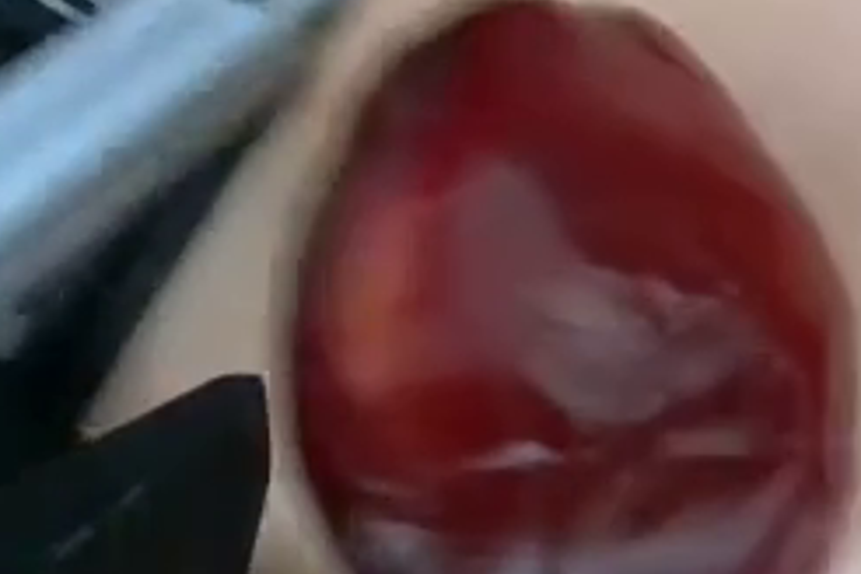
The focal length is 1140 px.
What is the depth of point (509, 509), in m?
0.117
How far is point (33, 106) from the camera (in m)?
0.171
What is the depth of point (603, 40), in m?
0.138
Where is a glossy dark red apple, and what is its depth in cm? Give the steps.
Location: (575, 316)
Edges: (292, 344), (848, 344)
Apparent size = 848 − 292 = 556 px
Actual size ≈ 6.4 cm
Depth = focal length × actual size / apparent size = 1140 × 6.4 / 556 = 13.1 cm
